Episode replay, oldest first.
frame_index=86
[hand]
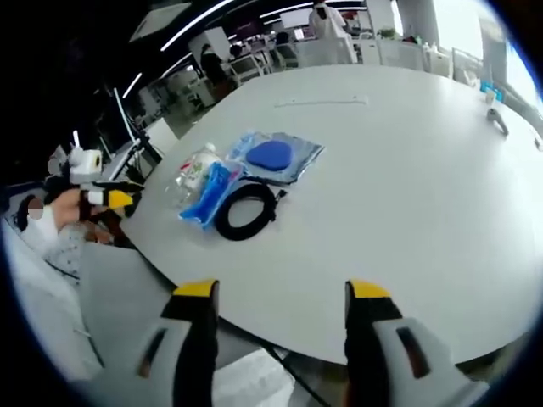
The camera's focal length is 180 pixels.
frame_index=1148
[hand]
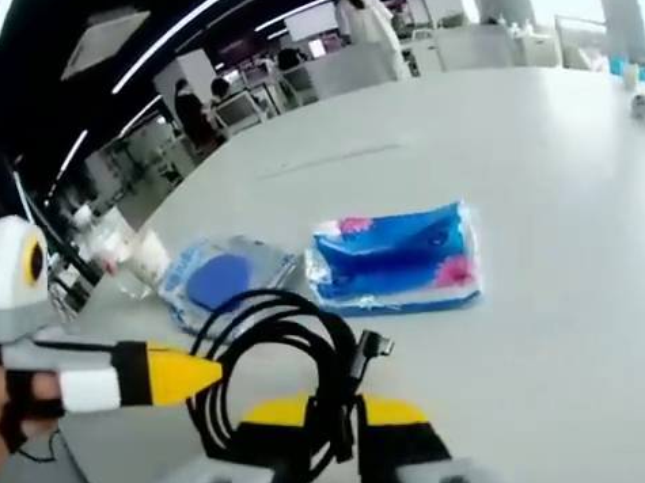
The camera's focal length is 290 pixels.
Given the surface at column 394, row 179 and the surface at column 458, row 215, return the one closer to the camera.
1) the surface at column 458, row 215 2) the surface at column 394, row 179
1
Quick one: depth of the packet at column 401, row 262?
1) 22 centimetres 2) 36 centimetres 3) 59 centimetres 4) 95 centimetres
1
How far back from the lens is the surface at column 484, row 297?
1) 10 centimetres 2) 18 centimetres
2
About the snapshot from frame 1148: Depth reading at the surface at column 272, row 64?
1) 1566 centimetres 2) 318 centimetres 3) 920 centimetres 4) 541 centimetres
2
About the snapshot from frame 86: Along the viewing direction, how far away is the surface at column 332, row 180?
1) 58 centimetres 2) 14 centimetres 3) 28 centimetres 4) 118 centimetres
3
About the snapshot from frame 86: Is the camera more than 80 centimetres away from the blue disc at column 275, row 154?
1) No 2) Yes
1
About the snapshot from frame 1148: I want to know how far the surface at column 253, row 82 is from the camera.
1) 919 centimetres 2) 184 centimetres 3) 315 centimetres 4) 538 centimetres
3
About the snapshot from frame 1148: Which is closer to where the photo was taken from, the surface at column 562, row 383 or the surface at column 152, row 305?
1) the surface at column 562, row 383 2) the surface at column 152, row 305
1
